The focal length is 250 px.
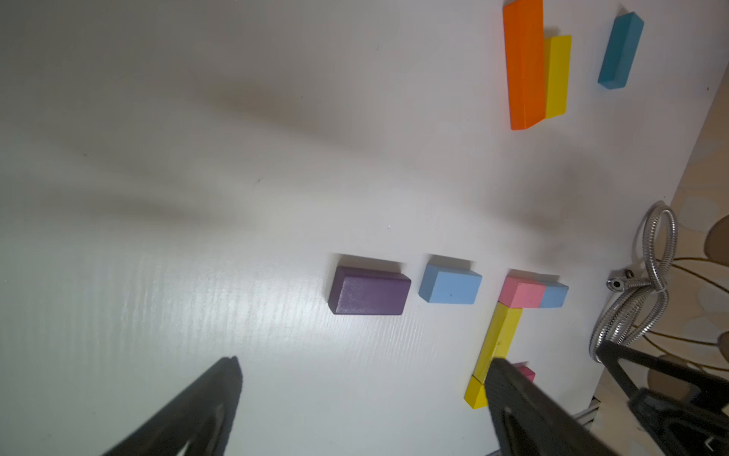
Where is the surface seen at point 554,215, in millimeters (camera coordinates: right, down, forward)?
(223, -13, 298)

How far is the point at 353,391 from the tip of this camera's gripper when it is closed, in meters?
0.15

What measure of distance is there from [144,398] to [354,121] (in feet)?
0.65

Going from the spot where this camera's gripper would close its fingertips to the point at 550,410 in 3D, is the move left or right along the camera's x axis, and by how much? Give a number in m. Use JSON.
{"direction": "right", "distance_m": 0.050}

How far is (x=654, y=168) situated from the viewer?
399 mm

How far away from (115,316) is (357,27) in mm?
199

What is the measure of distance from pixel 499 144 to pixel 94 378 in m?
0.32

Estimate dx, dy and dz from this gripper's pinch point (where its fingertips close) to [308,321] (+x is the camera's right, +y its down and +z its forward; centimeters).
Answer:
(-4.0, 1.3, 8.7)

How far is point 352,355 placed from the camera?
0.21 m

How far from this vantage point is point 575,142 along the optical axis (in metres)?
0.28

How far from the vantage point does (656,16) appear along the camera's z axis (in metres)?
0.30

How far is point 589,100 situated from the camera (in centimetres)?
27.8

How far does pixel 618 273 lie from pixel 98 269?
648 mm

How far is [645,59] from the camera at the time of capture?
31.1 centimetres

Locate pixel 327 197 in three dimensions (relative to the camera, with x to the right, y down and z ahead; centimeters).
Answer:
(-2.4, -1.8, 16.7)

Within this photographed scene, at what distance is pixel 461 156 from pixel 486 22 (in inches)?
3.68

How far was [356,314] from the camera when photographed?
0.18m

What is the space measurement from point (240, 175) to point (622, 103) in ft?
1.44

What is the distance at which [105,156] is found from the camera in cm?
11.5

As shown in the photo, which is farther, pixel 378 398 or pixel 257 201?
pixel 378 398

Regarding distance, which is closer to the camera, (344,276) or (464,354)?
(344,276)

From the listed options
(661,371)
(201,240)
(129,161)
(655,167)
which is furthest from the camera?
(655,167)

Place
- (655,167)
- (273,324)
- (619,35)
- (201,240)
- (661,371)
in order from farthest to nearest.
(655,167) → (619,35) → (661,371) → (273,324) → (201,240)

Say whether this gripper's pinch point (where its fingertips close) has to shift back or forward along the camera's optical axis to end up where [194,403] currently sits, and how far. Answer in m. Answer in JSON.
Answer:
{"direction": "back", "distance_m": 0.025}

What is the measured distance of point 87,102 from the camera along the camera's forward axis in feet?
0.36

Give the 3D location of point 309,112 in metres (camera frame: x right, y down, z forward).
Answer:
(-0.032, -0.063, 0.150)
